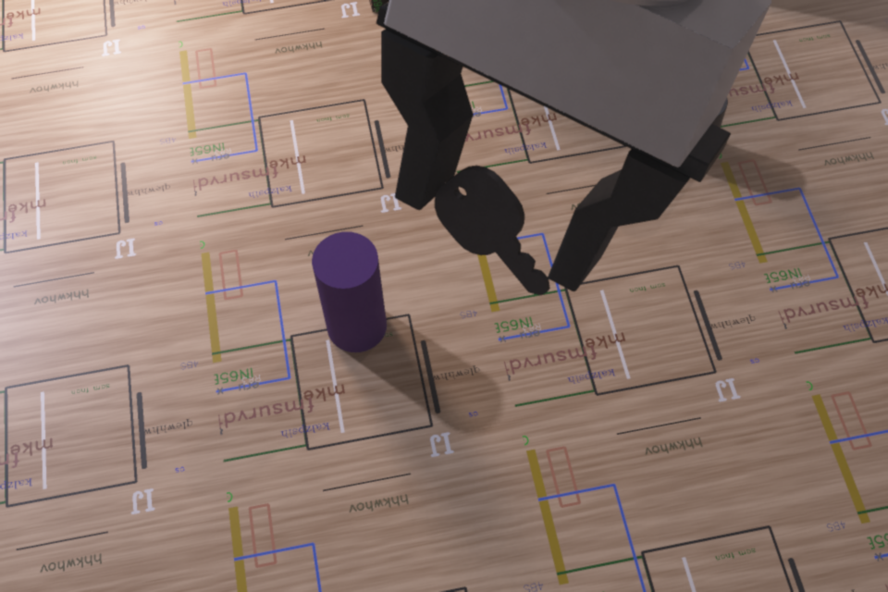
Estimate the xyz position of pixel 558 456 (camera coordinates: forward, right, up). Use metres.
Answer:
(0.656, 0.066, -0.093)

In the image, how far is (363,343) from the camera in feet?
2.240

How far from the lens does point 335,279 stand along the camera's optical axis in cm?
62.6

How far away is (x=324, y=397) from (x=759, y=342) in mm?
265

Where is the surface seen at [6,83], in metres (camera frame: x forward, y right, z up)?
(0.800, -0.308, 0.149)

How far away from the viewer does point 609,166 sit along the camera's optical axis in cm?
75.6

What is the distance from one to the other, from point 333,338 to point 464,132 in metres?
0.359

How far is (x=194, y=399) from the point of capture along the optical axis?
0.678 meters

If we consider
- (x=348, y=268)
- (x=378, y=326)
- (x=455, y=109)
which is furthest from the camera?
(x=378, y=326)

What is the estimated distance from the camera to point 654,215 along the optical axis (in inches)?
11.93

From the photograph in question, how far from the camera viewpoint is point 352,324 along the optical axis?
66.0 cm

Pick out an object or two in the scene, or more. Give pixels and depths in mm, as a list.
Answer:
- key (488,222): 343 mm

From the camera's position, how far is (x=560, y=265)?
32.7 centimetres

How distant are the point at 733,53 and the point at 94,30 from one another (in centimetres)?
65.5

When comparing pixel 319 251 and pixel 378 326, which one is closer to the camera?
pixel 319 251

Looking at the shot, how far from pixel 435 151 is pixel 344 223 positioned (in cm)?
41.5

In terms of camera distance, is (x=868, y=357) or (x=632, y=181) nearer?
(x=632, y=181)

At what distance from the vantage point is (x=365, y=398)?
676 millimetres
